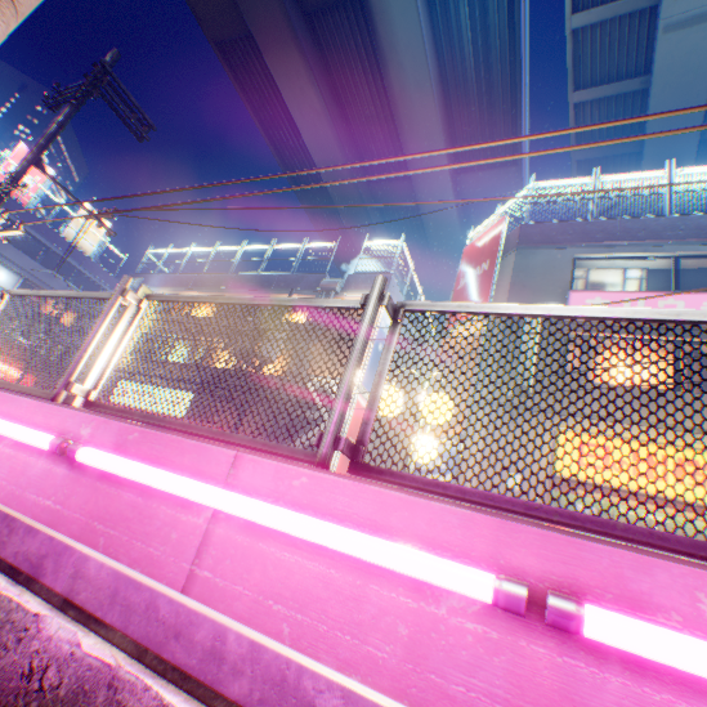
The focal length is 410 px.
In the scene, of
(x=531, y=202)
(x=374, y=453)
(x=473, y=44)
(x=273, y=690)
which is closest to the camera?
(x=273, y=690)

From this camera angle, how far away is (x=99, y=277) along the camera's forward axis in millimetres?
35607

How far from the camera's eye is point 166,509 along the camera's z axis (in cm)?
199

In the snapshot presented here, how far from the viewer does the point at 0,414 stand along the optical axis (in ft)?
9.43

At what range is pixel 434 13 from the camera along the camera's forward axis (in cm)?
2191

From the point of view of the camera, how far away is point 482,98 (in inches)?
985

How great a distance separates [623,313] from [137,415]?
3.28 meters

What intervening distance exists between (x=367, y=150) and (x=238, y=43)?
1014cm

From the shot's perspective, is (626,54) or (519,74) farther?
(519,74)

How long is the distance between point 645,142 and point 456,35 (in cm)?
1116

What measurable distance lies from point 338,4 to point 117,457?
27.7 metres

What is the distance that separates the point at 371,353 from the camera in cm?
1838

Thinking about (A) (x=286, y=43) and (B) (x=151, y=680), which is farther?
(A) (x=286, y=43)

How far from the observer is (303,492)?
1.79 metres

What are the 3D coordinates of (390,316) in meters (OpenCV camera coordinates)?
(0.23, -0.23, 2.66)

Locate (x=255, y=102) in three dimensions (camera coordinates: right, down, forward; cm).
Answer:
(-690, -1747, 2928)

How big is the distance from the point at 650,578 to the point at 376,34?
2676 cm

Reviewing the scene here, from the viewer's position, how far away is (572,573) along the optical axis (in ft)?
4.38

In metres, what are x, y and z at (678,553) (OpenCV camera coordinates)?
(1.29, 0.80, 1.66)

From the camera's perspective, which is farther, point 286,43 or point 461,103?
point 461,103

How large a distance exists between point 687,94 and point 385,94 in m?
15.2

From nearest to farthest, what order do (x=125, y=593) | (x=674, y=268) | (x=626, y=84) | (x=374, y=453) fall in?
(x=125, y=593)
(x=674, y=268)
(x=374, y=453)
(x=626, y=84)

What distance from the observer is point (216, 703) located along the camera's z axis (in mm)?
1077
